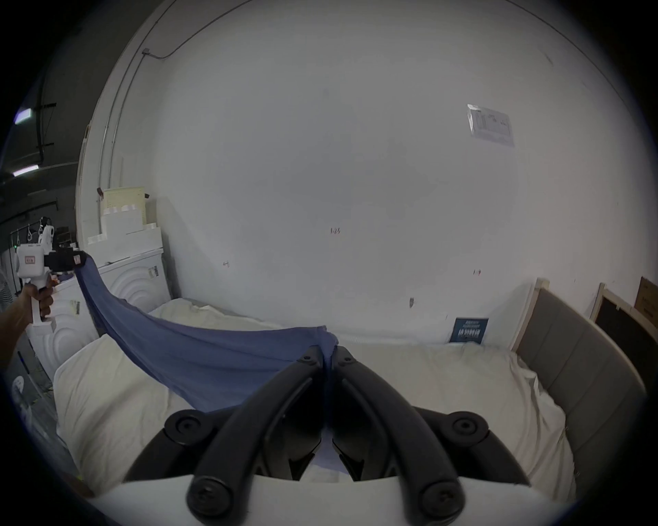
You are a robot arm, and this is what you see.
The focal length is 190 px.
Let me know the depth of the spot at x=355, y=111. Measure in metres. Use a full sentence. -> From the lens, the spot at x=355, y=111 is about 0.648 m away.
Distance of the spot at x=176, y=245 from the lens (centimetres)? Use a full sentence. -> The spot at x=176, y=245 sits 115.9 cm from the camera.
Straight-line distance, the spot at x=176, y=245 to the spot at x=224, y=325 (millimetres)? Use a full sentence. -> The 3D distance between the spot at x=176, y=245 and the spot at x=224, y=325 comes to 821 mm.
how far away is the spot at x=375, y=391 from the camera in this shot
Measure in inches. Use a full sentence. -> The spot at x=375, y=391 is at a depth of 2.5 in.
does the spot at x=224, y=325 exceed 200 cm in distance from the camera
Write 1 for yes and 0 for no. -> 0
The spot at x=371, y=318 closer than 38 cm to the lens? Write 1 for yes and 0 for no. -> 0
